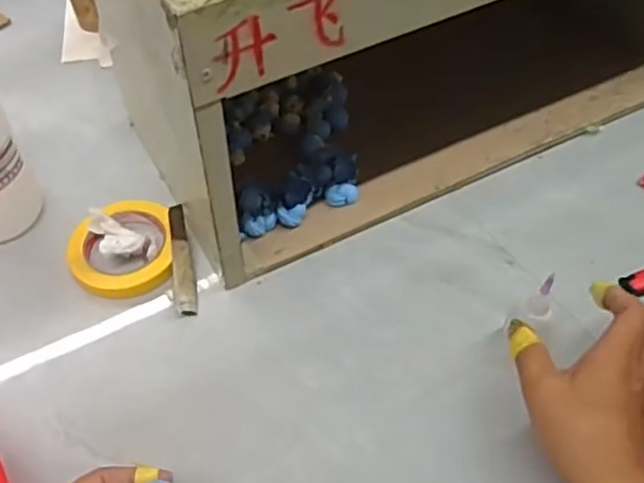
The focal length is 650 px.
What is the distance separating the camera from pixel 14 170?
58.4 cm

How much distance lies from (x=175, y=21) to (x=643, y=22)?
0.548 metres

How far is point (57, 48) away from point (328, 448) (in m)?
0.638

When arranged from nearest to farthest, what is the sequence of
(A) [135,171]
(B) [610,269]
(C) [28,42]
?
(B) [610,269]
(A) [135,171]
(C) [28,42]

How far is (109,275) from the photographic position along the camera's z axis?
591 mm

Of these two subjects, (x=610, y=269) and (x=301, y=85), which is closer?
(x=610, y=269)

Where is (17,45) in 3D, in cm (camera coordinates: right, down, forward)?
(-40.6, -25.9, 82.7)

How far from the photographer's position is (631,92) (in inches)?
29.04

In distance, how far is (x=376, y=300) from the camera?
0.580 m

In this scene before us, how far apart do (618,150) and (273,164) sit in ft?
1.158

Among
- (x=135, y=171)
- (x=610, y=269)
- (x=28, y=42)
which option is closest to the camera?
(x=610, y=269)

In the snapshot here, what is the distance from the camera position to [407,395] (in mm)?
522

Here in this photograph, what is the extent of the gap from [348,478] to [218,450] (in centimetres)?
10.1

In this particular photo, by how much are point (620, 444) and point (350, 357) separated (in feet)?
0.675

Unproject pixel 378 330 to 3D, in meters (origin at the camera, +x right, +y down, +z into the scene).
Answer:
(0.045, 0.077, 0.561)

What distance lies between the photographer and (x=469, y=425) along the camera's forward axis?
507 mm

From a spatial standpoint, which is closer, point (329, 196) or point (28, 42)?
point (329, 196)

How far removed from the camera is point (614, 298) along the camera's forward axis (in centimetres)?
48.5

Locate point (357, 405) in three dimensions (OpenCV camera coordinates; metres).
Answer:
(0.025, 0.131, 0.520)

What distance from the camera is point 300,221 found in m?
0.617

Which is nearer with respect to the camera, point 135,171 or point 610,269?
point 610,269

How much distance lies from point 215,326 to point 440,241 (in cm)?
22.3

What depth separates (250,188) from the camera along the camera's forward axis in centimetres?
62.8
